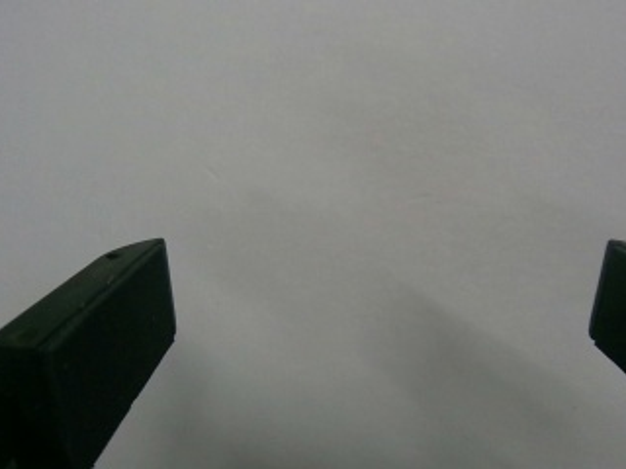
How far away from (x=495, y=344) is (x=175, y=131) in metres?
0.151

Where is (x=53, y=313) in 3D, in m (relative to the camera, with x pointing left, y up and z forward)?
(0.037, -0.011, 0.063)

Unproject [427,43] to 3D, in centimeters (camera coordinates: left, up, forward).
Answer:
(-5.0, 8.3, 18.2)

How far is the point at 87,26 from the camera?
213 millimetres

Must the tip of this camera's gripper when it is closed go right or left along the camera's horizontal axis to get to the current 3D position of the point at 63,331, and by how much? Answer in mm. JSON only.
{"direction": "left", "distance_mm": 50}

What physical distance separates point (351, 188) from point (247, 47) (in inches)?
3.40

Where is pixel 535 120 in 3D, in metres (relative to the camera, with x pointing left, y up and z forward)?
(-0.088, 0.045, 0.162)

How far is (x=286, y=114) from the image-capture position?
0.179m

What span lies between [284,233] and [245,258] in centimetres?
1.7

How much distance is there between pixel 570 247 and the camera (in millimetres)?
144

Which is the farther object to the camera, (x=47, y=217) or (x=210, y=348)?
(x=47, y=217)

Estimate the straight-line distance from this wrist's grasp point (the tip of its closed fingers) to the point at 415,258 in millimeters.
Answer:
44

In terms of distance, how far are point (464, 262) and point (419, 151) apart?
4.8 centimetres

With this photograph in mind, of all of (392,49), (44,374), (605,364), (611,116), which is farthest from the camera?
(392,49)

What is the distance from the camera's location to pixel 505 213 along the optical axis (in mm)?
151

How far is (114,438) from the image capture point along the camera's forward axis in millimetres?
141

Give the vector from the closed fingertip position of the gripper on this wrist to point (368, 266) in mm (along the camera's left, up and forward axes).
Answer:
(-4, -5, 41)

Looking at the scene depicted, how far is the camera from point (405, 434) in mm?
132

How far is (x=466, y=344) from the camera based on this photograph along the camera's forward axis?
0.454 ft

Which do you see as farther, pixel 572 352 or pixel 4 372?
pixel 572 352

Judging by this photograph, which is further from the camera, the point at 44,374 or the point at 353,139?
the point at 353,139

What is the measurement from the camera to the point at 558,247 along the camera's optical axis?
145 mm

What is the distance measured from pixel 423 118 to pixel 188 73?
0.106 meters

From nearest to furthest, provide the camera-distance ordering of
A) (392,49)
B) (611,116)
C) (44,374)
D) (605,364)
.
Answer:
(44,374) < (605,364) < (611,116) < (392,49)

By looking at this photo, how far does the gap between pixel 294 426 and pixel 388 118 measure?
12.1 cm

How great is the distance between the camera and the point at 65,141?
7.48 inches

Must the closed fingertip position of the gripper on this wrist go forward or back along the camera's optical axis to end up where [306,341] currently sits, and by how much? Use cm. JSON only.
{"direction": "forward", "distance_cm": 3.5}
